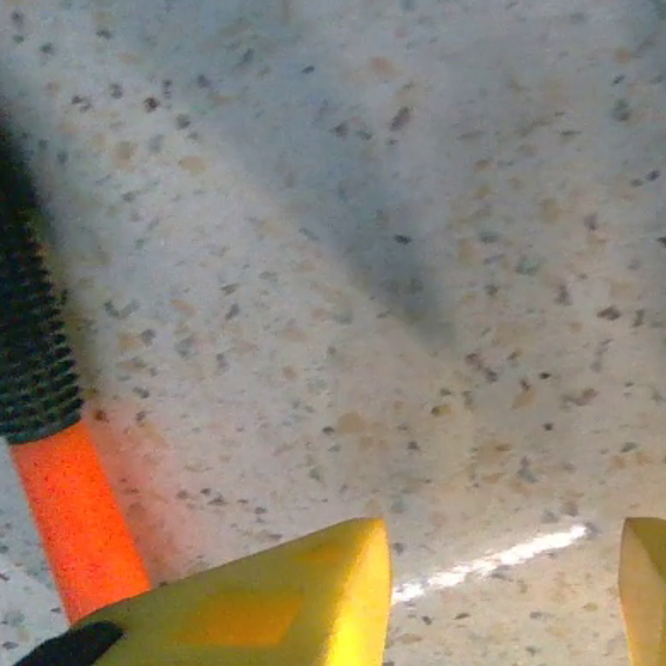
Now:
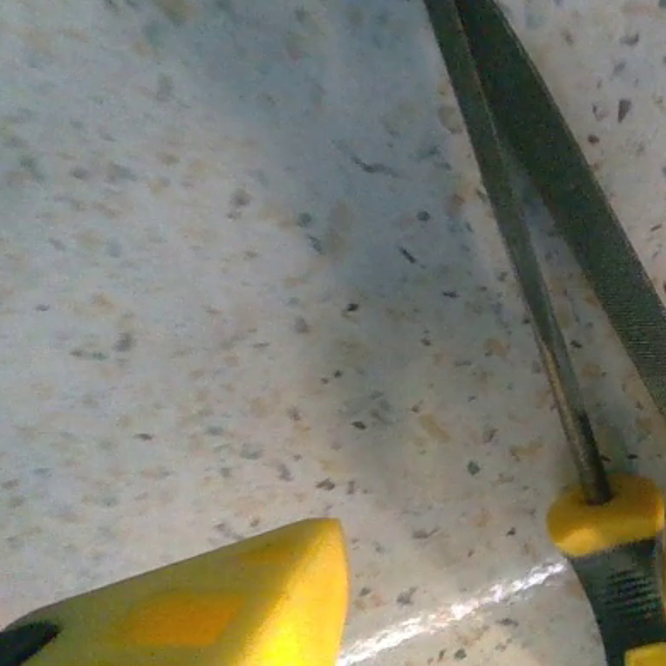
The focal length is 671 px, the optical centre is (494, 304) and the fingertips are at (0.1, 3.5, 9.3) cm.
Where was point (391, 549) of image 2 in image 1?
out of view
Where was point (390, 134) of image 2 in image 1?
out of view
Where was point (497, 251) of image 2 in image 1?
out of view
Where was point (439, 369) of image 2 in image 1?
out of view
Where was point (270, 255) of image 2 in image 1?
[602, 20]
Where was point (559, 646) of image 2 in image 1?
out of view
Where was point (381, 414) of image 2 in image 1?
out of view
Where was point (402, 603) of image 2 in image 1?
out of view
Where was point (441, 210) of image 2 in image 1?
out of view
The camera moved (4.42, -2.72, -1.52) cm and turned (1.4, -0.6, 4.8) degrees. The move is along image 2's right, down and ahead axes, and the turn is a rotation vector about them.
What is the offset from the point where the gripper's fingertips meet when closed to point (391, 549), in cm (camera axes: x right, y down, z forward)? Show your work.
In image 1: out of view, so can't triangulate
Estimated depth ≈ 11.0 cm
Right of the camera = (x - centre x) · depth / focal length = (391 - 494) · 11.0 / 671 = -1.7 cm
Down from the camera = (y - centre y) · depth / focal length = (549 - 304) · 11.0 / 671 = 4.0 cm
Offset = (right, down, depth) - fingertips = (-1.7, 4.0, 11.0) - (0.1, 3.5, 9.3) = (-1.8, 0.5, 1.7) cm
Would the fingertips close on that exact spot? maybe
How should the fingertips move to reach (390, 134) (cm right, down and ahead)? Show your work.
In image 1: out of view, so can't triangulate
Estimated depth ≈ 9.3 cm
Right of the camera = (x - centre x) · depth / focal length = (390 - 494) · 9.3 / 671 = -1.4 cm
Down from the camera = (y - centre y) · depth / focal length = (134 - 304) · 9.3 / 671 = -2.4 cm
Offset = (right, down, depth) - fingertips = (-1.4, -2.4, 9.3) - (0.1, 3.5, 9.3) = (-1.5, -5.9, 0.0) cm
Would the fingertips close on that exact spot? no
